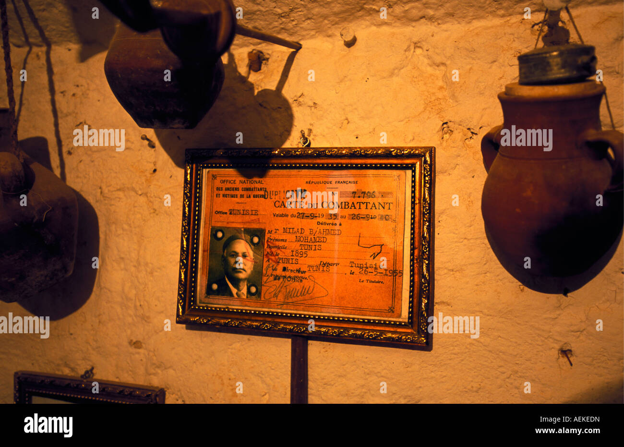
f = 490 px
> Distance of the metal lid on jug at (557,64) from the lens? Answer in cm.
~24.4 cm.
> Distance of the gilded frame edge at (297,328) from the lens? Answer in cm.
~31.6 cm.
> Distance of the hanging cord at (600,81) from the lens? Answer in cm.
~28.0 cm.
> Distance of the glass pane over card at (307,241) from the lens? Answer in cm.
~31.7 cm.
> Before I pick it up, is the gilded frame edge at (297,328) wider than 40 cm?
No.
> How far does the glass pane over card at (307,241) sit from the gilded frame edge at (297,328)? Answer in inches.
~2.2 in.
